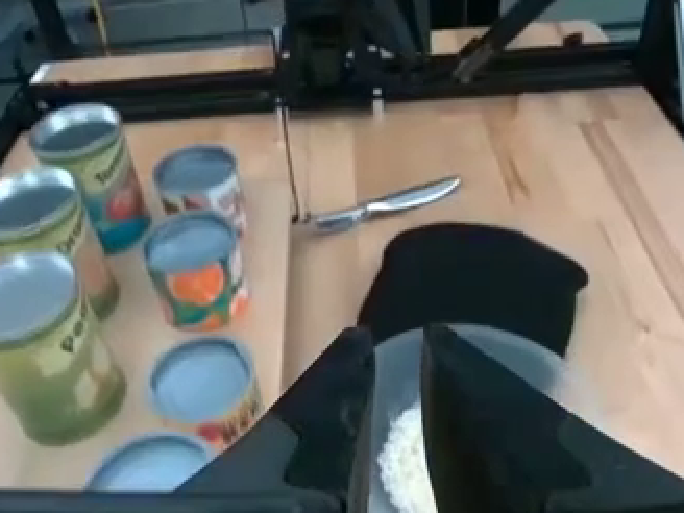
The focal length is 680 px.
(1) Which is nearer the fingertip pads, the green can located at x=23, y=320 or the blue-topped can located at x=80, y=144?
Solution: the green can
